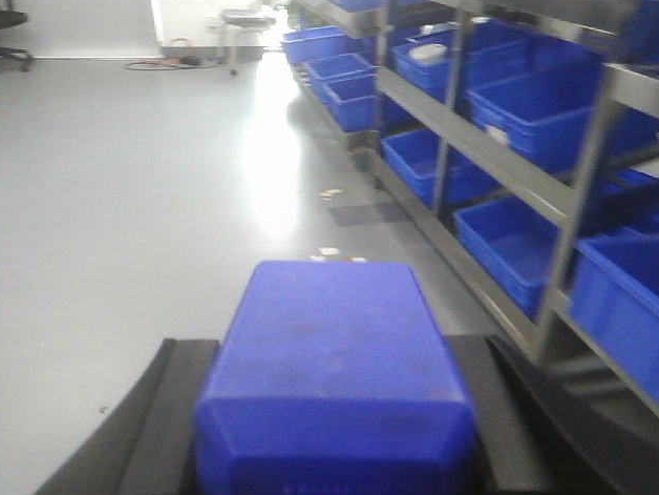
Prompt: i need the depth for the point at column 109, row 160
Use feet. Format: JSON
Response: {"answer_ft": 8.6}

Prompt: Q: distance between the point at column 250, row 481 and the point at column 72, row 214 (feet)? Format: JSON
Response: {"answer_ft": 7.6}

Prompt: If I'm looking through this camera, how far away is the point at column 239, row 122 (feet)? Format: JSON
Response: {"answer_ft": 10.3}

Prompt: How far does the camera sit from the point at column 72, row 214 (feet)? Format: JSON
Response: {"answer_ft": 7.0}

